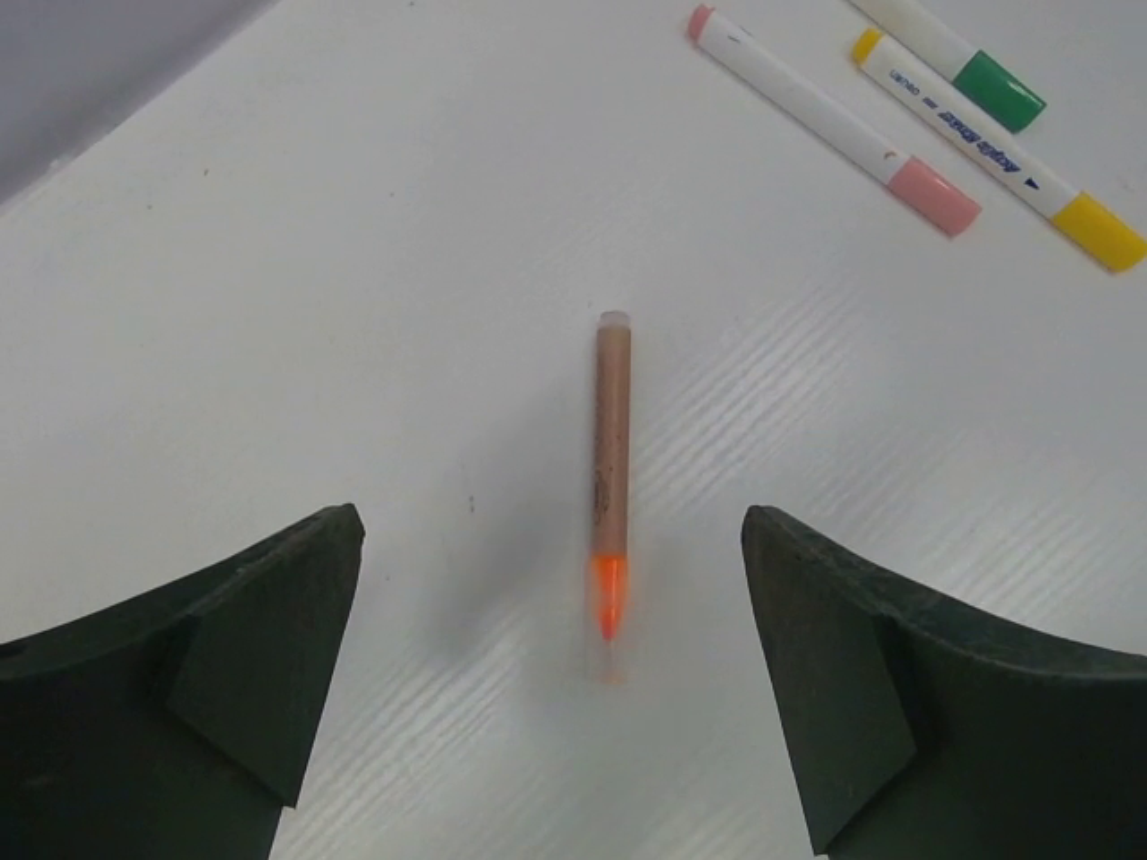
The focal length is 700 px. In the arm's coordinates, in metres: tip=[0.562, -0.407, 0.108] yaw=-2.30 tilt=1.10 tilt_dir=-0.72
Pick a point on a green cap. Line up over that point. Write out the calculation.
Green cap: at (986, 81)
Spot straight below the gripper: (565, 541)
Offset right in the image ~ 0.148 m
Offset up in the image ~ 0.155 m
Image right, in the arm's axes = (cos(yaw), sin(yaw)) = (cos(-2.30), sin(-2.30)) = (-0.666, -0.746)
Image up, in the arm's axes = (-sin(yaw), cos(yaw)) = (0.746, -0.666)
Move = offset right * image right + offset up * image up = 0.148 * (-0.666, -0.746) + 0.155 * (0.746, -0.666) = (0.017, -0.214) m
New position = tip + move = (0.562, -0.407) + (0.017, -0.214) = (0.579, -0.621) m
Distance to move = sqrt(0.017**2 + (-0.214)**2) = 0.215 m
Already lined up (within 0.02 m)? 0.215 >= 0.02, so no
